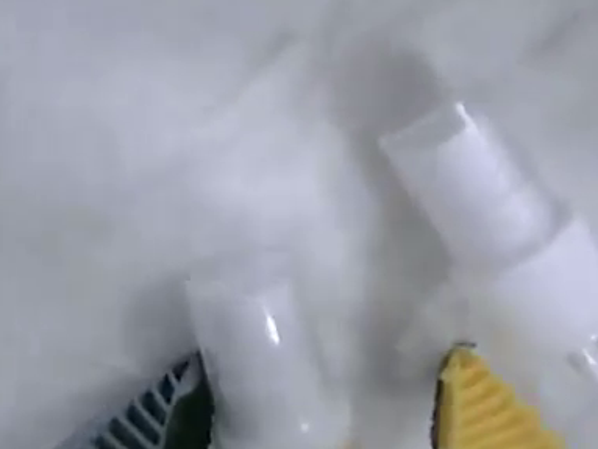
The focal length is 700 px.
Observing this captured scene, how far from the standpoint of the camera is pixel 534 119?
0.458 ft

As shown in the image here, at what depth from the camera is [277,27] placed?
129 millimetres

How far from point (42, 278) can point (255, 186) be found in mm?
43

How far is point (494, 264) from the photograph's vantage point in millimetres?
128

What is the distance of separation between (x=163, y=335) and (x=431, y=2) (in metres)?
0.080

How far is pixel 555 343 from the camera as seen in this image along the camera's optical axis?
0.401 ft

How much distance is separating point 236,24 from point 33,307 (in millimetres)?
64

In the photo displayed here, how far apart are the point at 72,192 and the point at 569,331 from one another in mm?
91

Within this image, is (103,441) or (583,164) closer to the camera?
(103,441)

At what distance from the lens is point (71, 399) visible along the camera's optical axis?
5.21 inches

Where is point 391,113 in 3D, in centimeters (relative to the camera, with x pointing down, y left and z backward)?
(-2.1, -1.7, -13.5)

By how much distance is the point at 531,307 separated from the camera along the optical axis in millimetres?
123

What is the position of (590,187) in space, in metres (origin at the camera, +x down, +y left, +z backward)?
(-0.007, -0.058, -0.144)

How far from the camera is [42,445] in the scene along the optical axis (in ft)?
0.435

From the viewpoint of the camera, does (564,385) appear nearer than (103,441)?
No

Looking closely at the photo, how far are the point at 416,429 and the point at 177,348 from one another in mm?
53

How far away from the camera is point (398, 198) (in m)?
0.138

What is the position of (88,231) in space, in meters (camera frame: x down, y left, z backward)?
(0.001, 0.039, -0.129)

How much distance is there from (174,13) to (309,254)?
0.166 feet

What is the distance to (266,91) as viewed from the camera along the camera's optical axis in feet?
0.427
